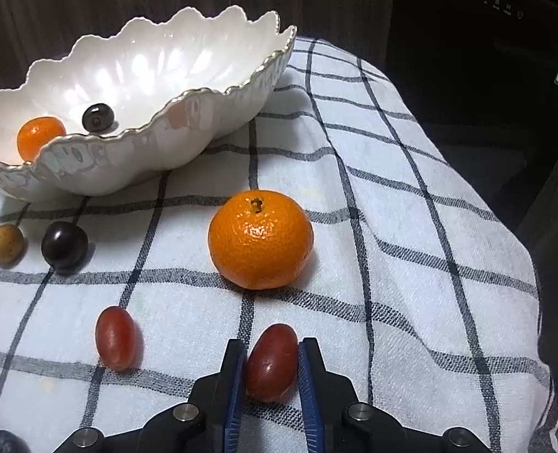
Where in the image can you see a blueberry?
[8, 452]

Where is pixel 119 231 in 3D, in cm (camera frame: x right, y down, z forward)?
(-9.3, 0.2, 18.1)

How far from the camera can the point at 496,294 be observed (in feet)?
0.45

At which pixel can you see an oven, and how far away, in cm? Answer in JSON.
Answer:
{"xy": [500, 36], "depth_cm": 40.3}

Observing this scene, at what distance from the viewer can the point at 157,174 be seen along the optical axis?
0.20m

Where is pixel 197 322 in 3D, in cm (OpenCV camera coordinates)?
(-3.6, 4.2, 14.0)

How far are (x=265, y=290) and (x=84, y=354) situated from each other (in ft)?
0.30

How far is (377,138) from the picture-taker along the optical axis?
0.739 feet

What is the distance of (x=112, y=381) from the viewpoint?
120mm

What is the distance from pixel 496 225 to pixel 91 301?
22.9cm

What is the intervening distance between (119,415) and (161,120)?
130mm

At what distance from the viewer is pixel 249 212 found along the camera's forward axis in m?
0.14

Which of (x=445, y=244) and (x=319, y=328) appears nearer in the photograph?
(x=319, y=328)

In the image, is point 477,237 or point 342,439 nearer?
point 342,439

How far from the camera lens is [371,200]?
0.597 feet

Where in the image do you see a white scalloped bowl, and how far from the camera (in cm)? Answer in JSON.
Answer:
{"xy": [211, 123], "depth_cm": 16.8}

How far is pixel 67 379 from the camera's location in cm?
11.8

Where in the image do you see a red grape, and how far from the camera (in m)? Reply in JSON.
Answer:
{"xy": [272, 362], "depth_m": 0.106}

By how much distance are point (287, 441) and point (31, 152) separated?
25.5 centimetres

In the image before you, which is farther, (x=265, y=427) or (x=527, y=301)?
(x=527, y=301)

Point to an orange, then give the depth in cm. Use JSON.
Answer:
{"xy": [260, 246], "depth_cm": 13.1}

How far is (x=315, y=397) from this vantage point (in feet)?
0.26
